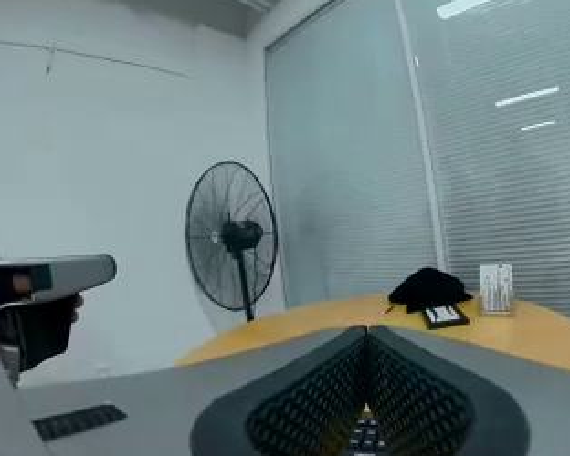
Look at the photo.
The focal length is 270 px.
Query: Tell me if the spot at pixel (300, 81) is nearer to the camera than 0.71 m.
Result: No.
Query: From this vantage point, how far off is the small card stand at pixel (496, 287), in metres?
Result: 0.610 m.
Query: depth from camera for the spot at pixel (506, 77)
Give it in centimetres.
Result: 68.1 cm.
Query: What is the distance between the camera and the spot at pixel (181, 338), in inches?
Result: 62.9 in.
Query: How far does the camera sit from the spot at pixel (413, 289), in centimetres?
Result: 87.4 cm.
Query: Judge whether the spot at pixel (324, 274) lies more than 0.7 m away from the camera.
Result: Yes.
